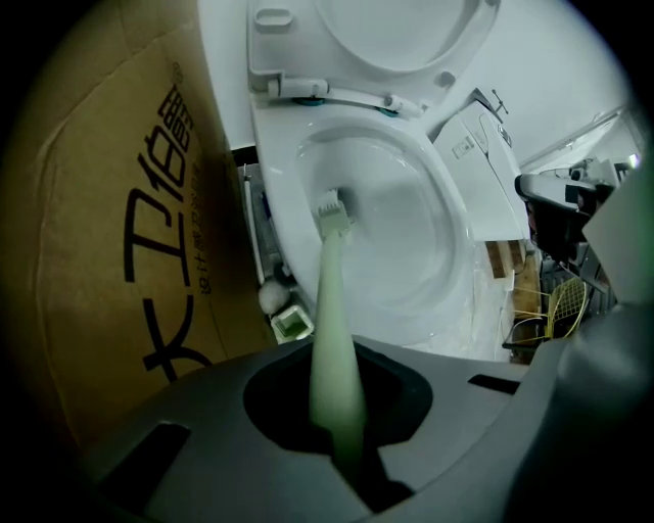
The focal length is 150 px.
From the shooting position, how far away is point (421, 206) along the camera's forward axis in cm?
30.0

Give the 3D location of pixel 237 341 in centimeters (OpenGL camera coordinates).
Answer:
(-12.9, -11.7, -18.9)

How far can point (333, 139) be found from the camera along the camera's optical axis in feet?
0.829

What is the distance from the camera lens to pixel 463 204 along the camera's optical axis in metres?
0.239

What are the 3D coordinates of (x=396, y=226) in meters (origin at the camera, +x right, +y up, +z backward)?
(0.162, 0.079, -0.337)

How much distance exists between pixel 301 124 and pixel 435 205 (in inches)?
11.48

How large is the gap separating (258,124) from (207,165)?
0.129m

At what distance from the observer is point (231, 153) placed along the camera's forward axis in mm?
424

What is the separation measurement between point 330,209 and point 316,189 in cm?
10.8

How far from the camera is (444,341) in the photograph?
2.068 feet

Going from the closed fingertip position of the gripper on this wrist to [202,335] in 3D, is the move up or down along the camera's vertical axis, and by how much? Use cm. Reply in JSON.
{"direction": "down", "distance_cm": 2.0}

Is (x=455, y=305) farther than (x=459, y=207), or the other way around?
(x=459, y=207)

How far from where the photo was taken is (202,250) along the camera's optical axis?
16.5 cm

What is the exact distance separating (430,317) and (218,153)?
1.688ft

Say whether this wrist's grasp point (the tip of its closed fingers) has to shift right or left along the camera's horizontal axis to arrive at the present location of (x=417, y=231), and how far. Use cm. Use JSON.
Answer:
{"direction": "right", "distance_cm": 18.8}

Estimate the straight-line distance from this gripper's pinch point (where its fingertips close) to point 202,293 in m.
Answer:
0.150

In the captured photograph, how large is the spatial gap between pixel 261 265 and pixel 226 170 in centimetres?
29.8

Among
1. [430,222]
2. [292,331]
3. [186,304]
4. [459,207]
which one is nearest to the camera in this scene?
[186,304]

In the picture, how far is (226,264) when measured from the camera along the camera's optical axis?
0.784 feet

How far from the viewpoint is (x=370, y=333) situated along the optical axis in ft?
0.490

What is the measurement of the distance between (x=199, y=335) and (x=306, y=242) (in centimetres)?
13.8

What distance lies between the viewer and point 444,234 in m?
0.266

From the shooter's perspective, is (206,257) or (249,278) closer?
(206,257)

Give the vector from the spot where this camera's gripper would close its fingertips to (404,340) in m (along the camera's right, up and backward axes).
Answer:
(0.082, -0.041, -0.049)

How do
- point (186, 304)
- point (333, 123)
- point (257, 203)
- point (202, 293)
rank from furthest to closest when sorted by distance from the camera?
point (257, 203) → point (333, 123) → point (202, 293) → point (186, 304)

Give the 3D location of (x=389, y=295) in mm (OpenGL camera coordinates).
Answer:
(108, -61, -252)

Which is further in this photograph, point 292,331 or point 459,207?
point 292,331
